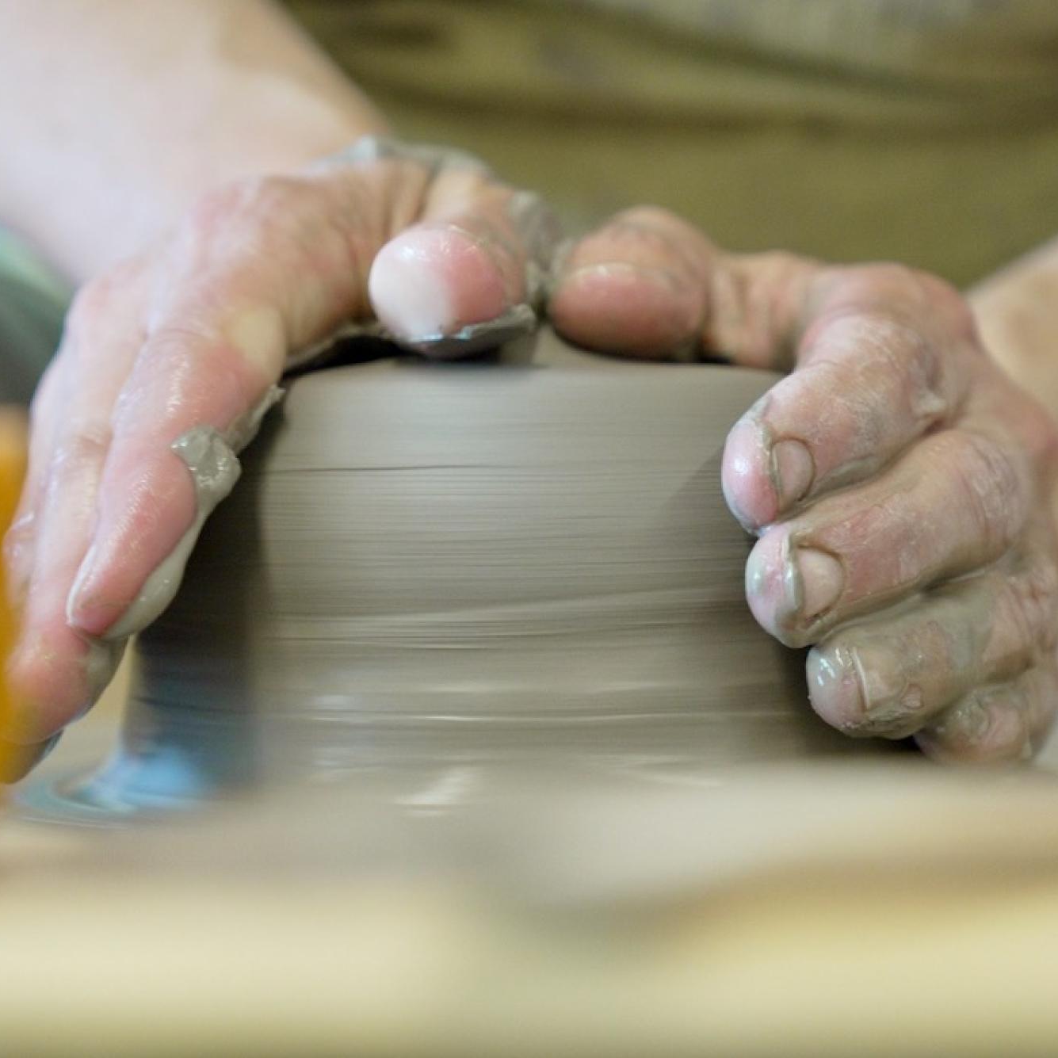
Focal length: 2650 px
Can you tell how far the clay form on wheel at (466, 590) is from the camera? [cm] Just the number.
51.0
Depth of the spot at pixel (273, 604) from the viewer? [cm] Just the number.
51.7
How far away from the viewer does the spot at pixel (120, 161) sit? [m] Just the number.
0.713
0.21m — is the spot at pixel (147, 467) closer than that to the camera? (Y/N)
N
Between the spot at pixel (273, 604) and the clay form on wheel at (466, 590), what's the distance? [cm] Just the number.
3.8
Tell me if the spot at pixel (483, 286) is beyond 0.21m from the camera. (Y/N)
Y
